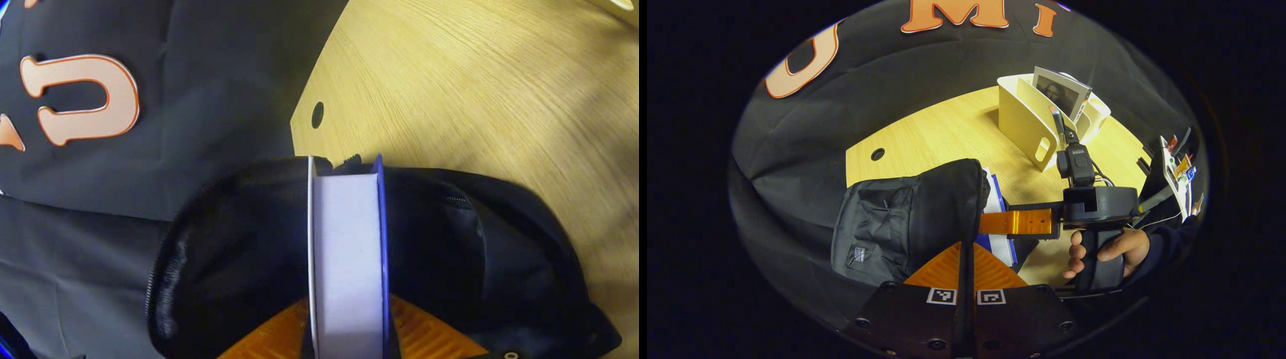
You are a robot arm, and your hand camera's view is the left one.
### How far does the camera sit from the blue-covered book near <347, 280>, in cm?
11.8 centimeters

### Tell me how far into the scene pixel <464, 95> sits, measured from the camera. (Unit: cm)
20.8 centimeters

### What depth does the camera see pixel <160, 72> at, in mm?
437 millimeters

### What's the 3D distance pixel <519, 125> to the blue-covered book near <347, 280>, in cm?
17.2 centimeters

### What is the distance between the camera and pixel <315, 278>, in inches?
4.7 inches

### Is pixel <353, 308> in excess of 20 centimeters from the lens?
nope

